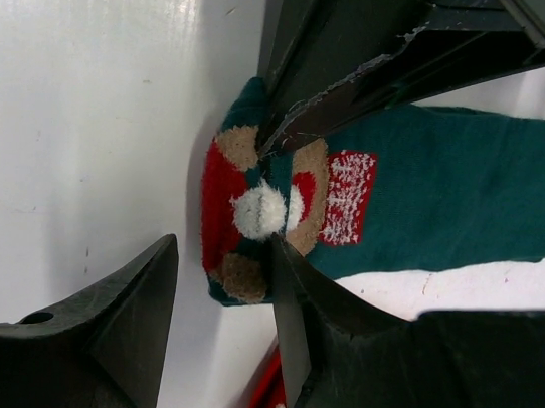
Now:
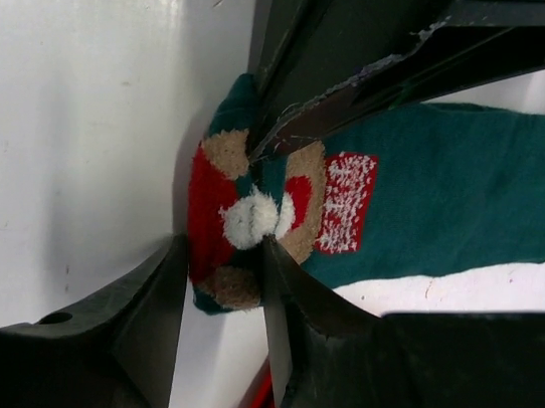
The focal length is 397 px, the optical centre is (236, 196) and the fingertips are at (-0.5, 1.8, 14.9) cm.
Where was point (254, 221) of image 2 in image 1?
[262, 211]
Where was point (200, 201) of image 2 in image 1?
[213, 190]
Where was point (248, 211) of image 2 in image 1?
[257, 201]
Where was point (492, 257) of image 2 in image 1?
[488, 255]
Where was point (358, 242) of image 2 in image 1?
[359, 235]
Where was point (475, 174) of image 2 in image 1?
[469, 173]
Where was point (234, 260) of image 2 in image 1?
[241, 248]
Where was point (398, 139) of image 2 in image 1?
[396, 138]
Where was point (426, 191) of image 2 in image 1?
[423, 188]
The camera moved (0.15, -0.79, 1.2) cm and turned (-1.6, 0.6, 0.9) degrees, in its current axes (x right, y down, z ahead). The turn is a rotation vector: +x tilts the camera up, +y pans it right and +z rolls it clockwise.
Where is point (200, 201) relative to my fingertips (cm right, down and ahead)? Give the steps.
In image 1: (213, 190)
Lens distortion: small
Corrected for the turn = (213, 190) rotated by (1.6, -0.6, -0.9) degrees = (209, 179)
Shift in y = 179 - 201 = -22 px
Pixels from centre = 179 - 196 = -17 px
Depth = (focal length · move down - pixels from centre · move ahead) / shift = (397 · (-0.79) - (-17) · 1.2) / (-22) = (-313.63 - (-20.4)) / (-22) = -293.23 / (-22) = 13.3 cm
Right of the camera = (x - centre x) · depth / focal length = (200 - 236) · 13.3 / 397 = -1.2 cm
Down from the camera = (y - centre y) · depth / focal length = (201 - 196) · 13.3 / 397 = 0.2 cm
From the fingertips = (right, down, depth) - fingertips = (-1.2, 0.2, 13.3) - (-0.5, 1.8, 14.9) = (-0.7, -1.6, -1.6) cm
Between the fingers? no
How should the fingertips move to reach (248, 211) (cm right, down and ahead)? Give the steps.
In image 1: (257, 201)
Lens distortion: small
Corrected for the turn = (257, 201) rotated by (1.6, -0.6, -0.9) degrees = (253, 190)
Shift in y = 190 - 211 = -21 px
Pixels from centre = 190 - 196 = -6 px
Depth = (focal length · move down - pixels from centre · move ahead) / shift = (397 · (-0.79) - (-6) · 1.2) / (-21) = (-313.63 - (-7.2)) / (-21) = -306.43 / (-21) = 14.6 cm
Right of the camera = (x - centre x) · depth / focal length = (248 - 236) · 14.6 / 397 = 0.4 cm
Down from the camera = (y - centre y) · depth / focal length = (211 - 196) · 14.6 / 397 = 0.6 cm
From the fingertips = (right, down, depth) - fingertips = (0.4, 0.6, 14.6) - (-0.5, 1.8, 14.9) = (0.9, -1.2, -0.3) cm
Between the fingers? maybe
